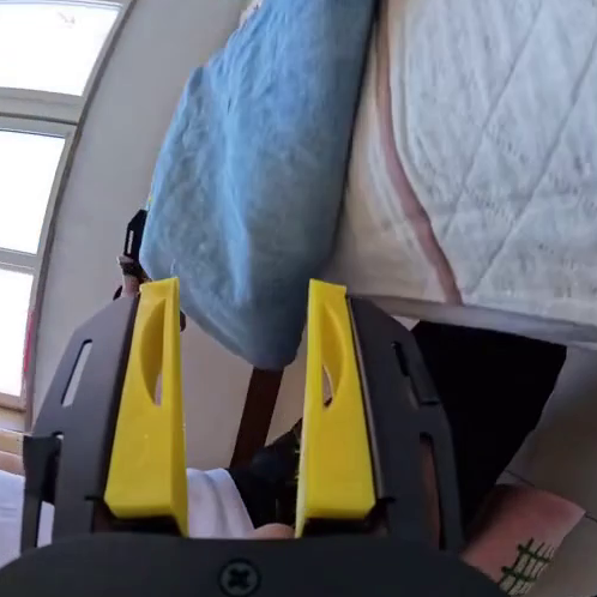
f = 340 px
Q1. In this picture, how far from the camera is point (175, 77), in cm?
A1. 119.5 cm

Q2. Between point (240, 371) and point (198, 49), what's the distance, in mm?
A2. 1479 mm

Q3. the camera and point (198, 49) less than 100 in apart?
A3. yes

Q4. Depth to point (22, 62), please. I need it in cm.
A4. 97.4 cm

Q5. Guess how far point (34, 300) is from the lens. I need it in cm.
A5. 104.7 cm

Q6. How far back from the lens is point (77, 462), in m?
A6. 0.055 m

